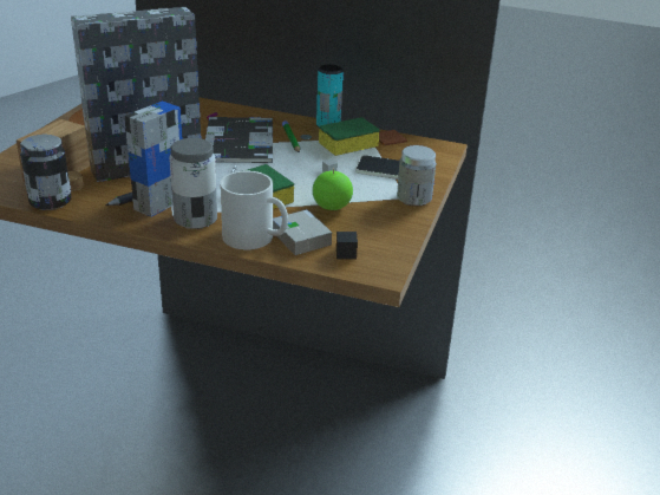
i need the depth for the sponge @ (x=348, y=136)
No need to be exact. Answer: roughly 1.6 m
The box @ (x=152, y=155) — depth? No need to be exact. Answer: roughly 1.4 m
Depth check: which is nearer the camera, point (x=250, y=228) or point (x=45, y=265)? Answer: point (x=250, y=228)
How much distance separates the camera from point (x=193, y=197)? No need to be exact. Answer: roughly 1.4 m
